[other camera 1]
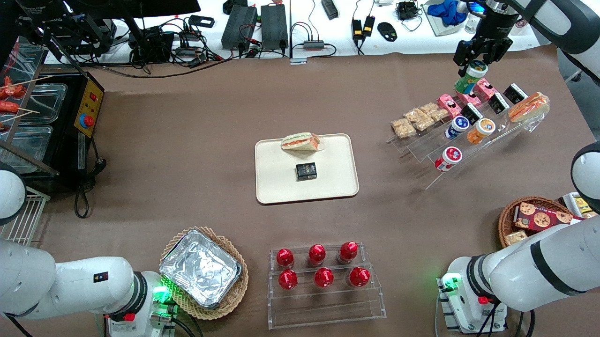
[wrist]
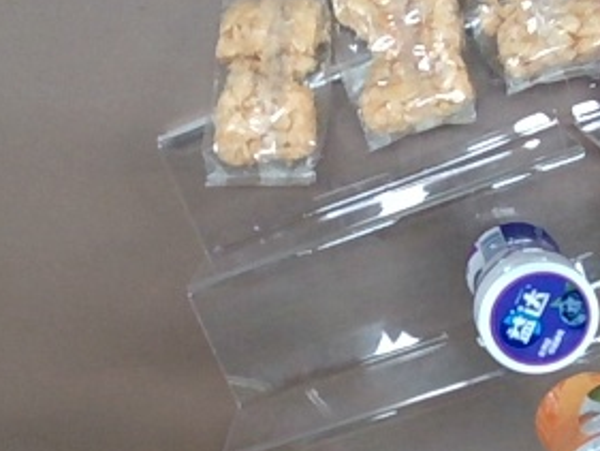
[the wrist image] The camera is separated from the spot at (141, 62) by 53 cm.
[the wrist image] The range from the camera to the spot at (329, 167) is 53 cm.
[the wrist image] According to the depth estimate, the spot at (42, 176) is 56 cm from the camera.
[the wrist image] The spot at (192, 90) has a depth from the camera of 53 cm.
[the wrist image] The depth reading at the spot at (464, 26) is 47 cm.
